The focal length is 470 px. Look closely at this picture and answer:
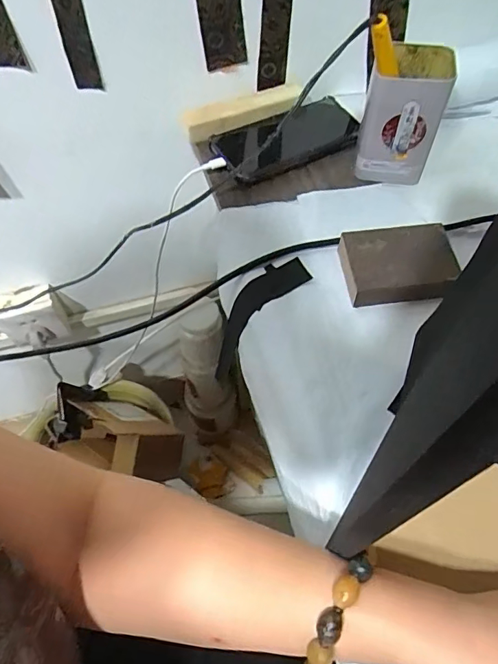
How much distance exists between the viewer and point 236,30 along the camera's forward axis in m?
0.518

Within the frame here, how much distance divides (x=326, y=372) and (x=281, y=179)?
0.246m

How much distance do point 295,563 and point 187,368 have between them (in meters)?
0.635

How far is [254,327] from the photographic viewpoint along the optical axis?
1.429ft

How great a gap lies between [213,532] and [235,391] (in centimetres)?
73.8

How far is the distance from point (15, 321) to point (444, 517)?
64.0cm

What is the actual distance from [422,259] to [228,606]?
12.68 inches

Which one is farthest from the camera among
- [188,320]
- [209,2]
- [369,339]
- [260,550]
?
[188,320]

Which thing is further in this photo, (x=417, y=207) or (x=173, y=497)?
(x=417, y=207)

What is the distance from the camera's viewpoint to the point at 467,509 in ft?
1.048

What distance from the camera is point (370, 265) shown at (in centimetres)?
42.1

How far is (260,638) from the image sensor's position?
25.5cm

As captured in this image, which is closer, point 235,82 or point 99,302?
point 235,82

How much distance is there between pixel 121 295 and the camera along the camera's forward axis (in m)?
0.787

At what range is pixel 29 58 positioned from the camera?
47.5 centimetres

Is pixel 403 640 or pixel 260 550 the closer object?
pixel 403 640

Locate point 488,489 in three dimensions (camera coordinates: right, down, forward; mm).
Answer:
(168, 111, 324)

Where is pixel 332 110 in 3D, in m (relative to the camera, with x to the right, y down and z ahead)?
(0.098, -0.258, 0.553)

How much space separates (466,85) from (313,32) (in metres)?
0.237

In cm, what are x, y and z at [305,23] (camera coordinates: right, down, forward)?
(7.7, -41.9, 64.9)

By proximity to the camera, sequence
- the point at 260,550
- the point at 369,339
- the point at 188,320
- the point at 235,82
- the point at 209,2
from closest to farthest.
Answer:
the point at 260,550 → the point at 369,339 → the point at 209,2 → the point at 235,82 → the point at 188,320

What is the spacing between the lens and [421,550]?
12.25 inches

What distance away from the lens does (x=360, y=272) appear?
419 mm
